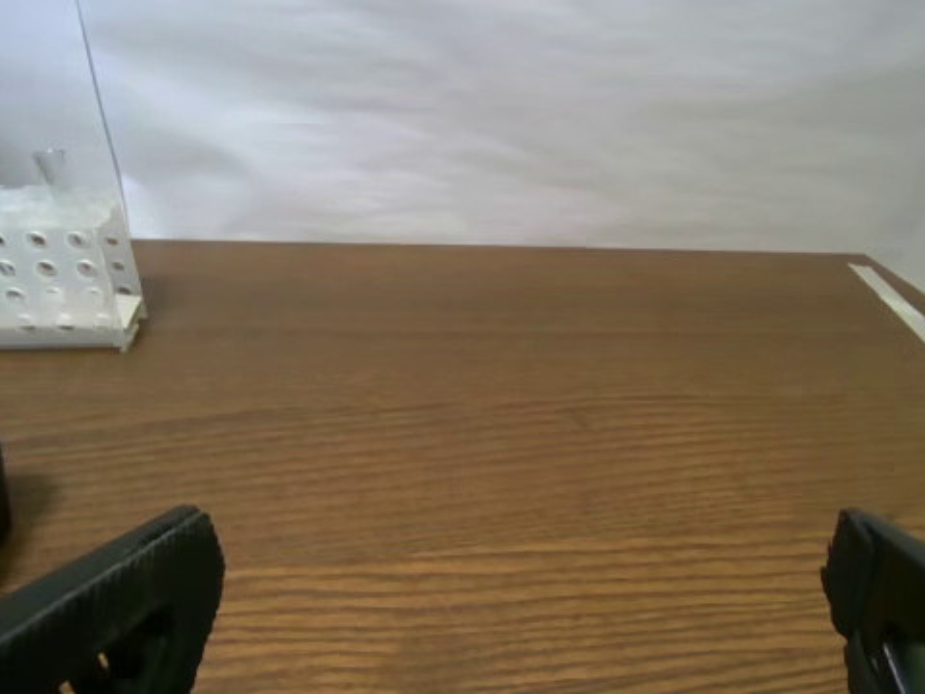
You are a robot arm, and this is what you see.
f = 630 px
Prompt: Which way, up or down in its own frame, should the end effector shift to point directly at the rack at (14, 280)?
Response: down

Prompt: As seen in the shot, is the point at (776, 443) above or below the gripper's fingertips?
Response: above

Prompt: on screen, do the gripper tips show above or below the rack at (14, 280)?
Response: below

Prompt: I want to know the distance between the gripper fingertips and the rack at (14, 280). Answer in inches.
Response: 17.1

